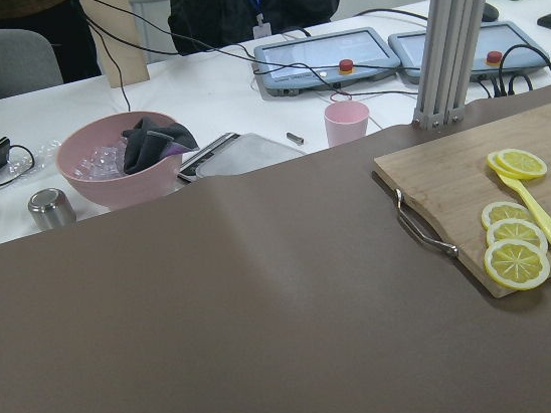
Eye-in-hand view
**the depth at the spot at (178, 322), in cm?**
46.2 centimetres

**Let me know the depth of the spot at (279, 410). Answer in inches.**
15.2 inches

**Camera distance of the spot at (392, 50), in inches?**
42.9 inches

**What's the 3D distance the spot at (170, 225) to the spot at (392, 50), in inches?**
29.9 inches

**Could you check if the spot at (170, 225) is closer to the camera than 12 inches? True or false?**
False

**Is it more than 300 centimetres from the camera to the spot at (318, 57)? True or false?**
False

